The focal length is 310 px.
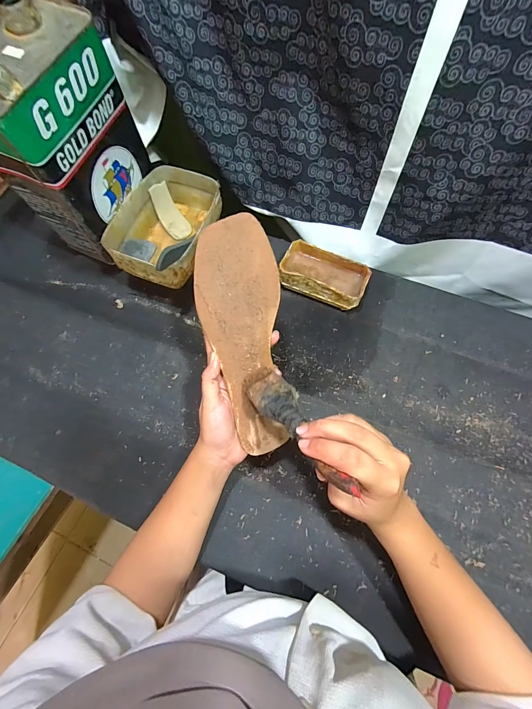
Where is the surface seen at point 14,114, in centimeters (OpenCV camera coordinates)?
(-23.5, -22.5, 29.0)

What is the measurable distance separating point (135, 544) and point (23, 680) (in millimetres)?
110

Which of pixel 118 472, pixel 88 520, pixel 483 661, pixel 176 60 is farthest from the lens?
pixel 88 520

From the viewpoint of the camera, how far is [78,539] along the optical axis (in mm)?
1129

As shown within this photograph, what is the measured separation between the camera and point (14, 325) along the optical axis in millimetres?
460

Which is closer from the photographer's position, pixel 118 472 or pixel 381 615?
pixel 381 615

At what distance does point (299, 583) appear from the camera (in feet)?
1.129

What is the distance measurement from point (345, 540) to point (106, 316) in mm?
451

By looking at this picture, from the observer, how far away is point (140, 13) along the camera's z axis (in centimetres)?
38.1

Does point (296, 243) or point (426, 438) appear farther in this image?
point (296, 243)

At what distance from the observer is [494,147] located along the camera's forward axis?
1.343ft

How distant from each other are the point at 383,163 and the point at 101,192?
410 mm

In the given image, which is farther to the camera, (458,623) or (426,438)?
(426,438)

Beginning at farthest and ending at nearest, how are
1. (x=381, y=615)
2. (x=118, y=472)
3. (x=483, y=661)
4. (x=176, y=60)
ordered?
(x=176, y=60) > (x=118, y=472) > (x=381, y=615) > (x=483, y=661)

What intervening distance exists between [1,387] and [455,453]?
61.5 cm

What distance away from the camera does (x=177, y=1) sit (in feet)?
1.361

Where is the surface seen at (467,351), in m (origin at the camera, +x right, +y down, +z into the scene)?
(0.292, -0.005, 0.450)

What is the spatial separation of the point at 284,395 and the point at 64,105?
1.231 feet

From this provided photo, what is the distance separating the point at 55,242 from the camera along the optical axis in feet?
1.780

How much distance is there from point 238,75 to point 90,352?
465mm

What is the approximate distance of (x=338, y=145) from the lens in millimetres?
491

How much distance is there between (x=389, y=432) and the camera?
16.02 inches

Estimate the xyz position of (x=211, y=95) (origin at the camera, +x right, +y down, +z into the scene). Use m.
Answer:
(-0.084, -0.399, 0.479)
